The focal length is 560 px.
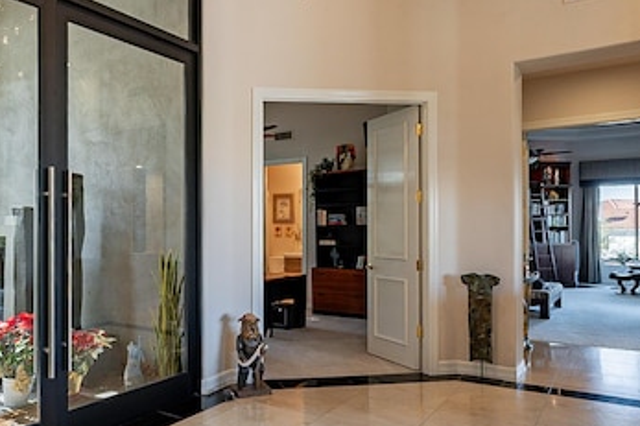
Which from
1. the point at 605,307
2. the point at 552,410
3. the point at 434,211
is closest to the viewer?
the point at 552,410

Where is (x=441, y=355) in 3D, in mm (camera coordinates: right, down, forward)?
(1049, 1276, 5372)

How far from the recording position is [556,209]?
14757mm

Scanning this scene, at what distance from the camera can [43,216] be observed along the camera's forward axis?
315cm

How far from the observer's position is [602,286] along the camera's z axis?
14.2m

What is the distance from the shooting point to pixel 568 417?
4323mm

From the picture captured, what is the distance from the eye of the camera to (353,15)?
203 inches

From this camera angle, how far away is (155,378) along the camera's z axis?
13.3 feet

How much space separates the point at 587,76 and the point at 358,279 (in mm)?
3783

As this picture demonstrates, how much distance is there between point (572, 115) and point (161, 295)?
190 inches

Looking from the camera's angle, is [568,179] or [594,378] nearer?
[594,378]

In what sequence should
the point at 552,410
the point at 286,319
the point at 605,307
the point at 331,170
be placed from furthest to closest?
1. the point at 605,307
2. the point at 331,170
3. the point at 286,319
4. the point at 552,410

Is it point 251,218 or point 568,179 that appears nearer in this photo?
point 251,218

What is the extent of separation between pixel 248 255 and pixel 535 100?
154 inches

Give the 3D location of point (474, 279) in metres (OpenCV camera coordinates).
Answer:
(1.30, 0.57, 5.23)

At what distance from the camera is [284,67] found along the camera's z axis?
496cm

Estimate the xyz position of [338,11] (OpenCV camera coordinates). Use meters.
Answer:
(0.14, -1.82, 5.12)

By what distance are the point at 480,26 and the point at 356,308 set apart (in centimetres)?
437

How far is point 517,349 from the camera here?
5.31 metres

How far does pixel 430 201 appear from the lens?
210 inches

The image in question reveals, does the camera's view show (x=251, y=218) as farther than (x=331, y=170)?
No

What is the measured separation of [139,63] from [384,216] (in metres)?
2.94

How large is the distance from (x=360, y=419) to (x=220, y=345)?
129 cm
